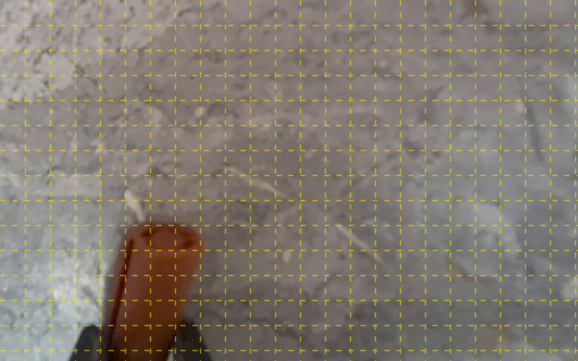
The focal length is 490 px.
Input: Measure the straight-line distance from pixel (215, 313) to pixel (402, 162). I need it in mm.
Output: 44
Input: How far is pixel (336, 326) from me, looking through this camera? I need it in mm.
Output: 104
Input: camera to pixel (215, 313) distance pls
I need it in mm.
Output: 102
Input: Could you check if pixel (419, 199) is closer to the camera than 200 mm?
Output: Yes
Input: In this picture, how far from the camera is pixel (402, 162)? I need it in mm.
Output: 92
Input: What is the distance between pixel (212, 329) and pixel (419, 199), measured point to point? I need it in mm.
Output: 45
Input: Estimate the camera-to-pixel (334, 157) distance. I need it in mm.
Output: 91
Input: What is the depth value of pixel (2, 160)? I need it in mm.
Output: 86
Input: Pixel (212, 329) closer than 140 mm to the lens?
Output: Yes
